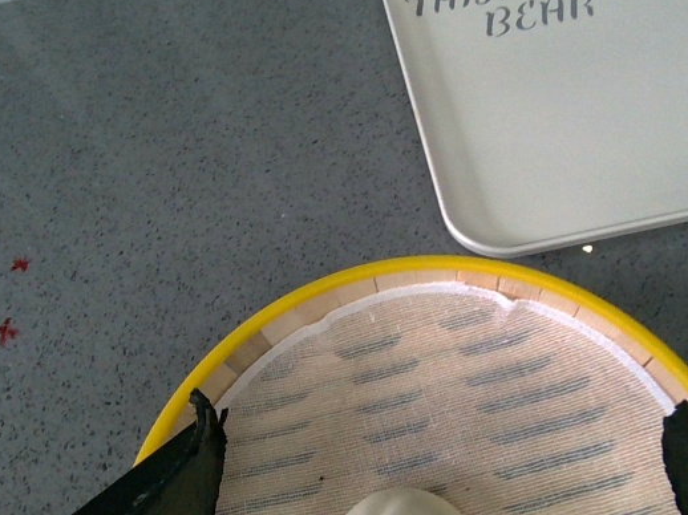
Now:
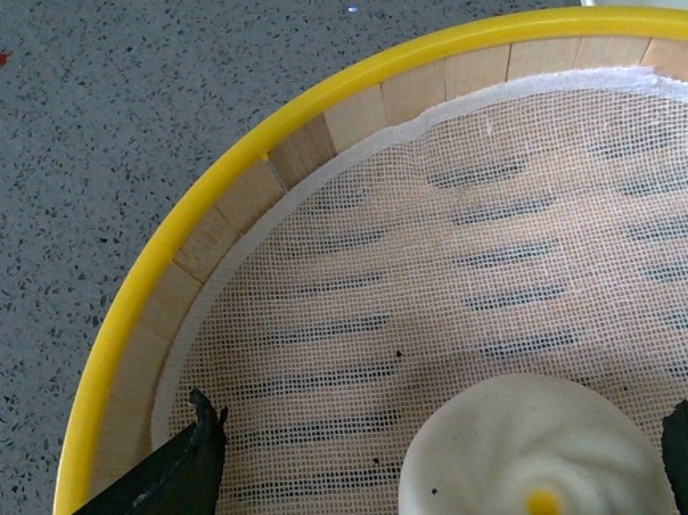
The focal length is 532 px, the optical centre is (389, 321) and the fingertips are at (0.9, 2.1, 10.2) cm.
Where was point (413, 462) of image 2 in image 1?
out of view
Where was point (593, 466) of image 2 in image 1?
out of view
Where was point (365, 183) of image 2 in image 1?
[294, 360]
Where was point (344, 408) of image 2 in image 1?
out of view
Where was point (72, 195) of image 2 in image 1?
[82, 370]
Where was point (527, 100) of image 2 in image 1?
[394, 300]
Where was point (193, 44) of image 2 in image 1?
[169, 247]
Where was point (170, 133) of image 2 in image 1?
[155, 317]
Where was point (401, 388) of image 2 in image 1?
[324, 502]
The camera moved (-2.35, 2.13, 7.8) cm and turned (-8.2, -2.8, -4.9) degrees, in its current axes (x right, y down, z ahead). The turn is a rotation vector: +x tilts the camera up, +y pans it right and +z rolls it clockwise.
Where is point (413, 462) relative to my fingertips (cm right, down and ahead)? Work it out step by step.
Match in image 1: out of view, so can't triangulate
Estimated depth: about 11.0 cm
Right of the camera = (x - centre x) * depth / focal length = (413 - 389) * 11.0 / 532 = 0.5 cm
Down from the camera = (y - centre y) * depth / focal length = (462 - 321) * 11.0 / 532 = 2.9 cm
From the fingertips = (right, down, depth) - fingertips = (0.5, 2.9, 11.0) - (0.9, 2.1, 10.2) = (-0.4, 0.8, 0.8) cm
Is that point where the fingertips would close? maybe
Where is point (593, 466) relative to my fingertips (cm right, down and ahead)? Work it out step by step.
Match in image 1: out of view, so can't triangulate
Estimated depth: about 9.9 cm
Right of the camera = (x - centre x) * depth / focal length = (593 - 389) * 9.9 / 532 = 3.8 cm
Down from the camera = (y - centre y) * depth / focal length = (466 - 321) * 9.9 / 532 = 2.7 cm
From the fingertips = (right, down, depth) - fingertips = (3.8, 2.7, 9.9) - (0.9, 2.1, 10.2) = (2.9, 0.6, -0.3) cm
Is that point where the fingertips would close? maybe
